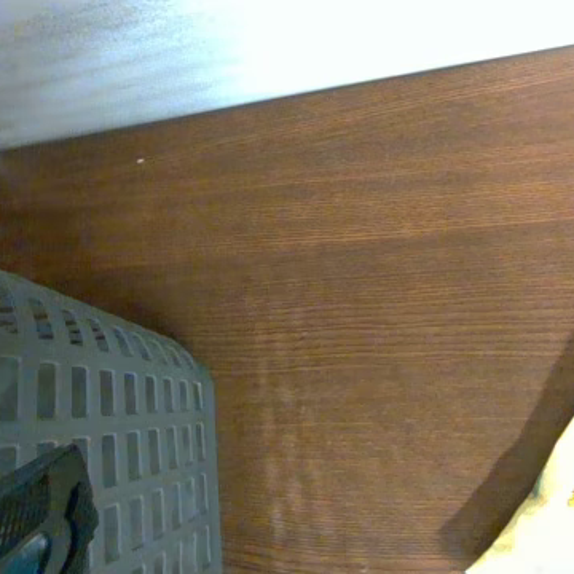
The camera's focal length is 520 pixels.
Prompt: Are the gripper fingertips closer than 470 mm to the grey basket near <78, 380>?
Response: Yes

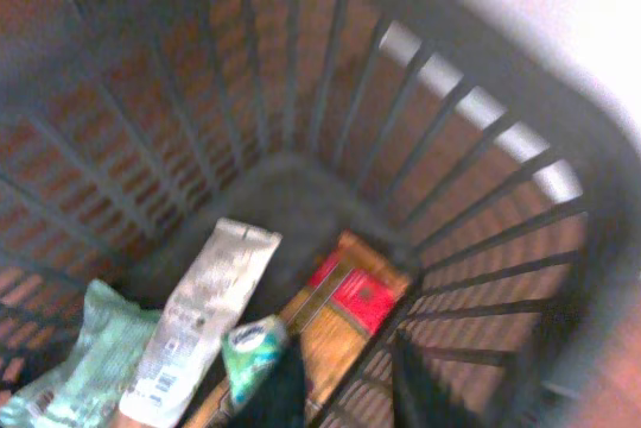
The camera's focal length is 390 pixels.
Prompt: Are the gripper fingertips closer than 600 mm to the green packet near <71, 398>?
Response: Yes

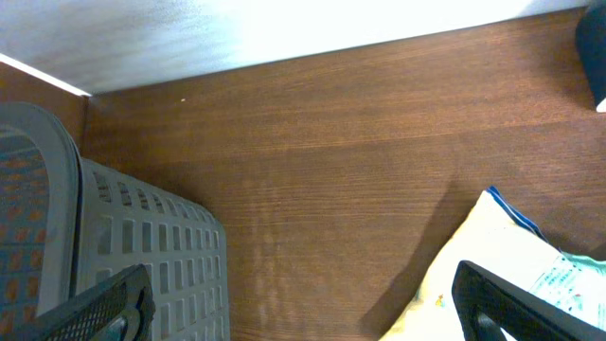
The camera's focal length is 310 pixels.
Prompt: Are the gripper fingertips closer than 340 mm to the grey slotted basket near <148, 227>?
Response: Yes

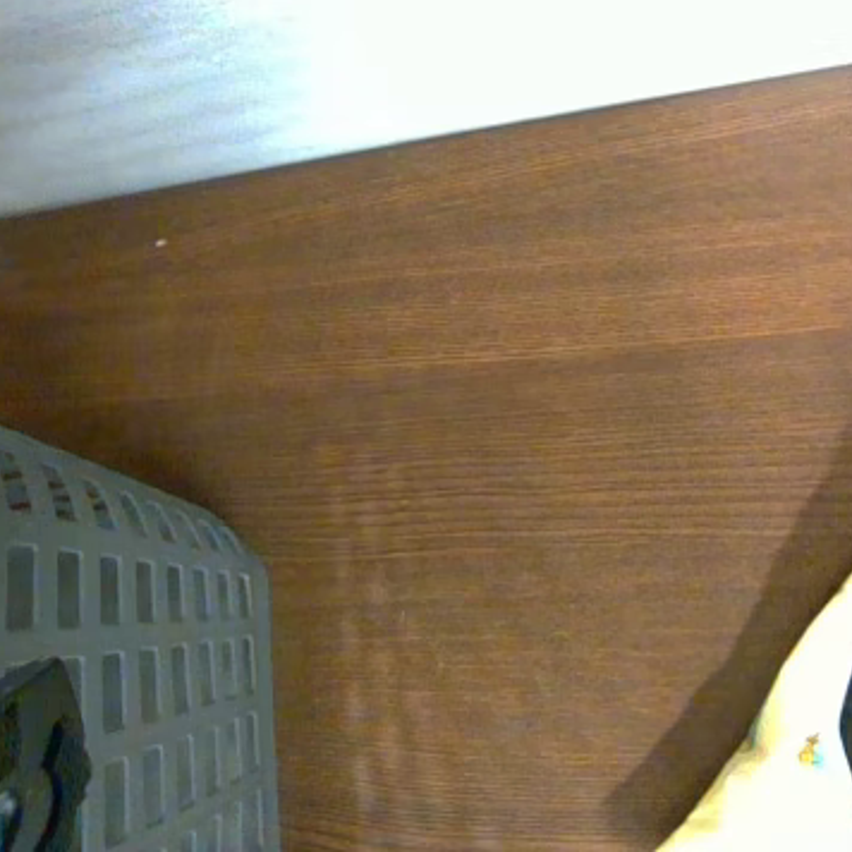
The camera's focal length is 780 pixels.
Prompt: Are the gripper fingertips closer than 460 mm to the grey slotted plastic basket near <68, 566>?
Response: Yes

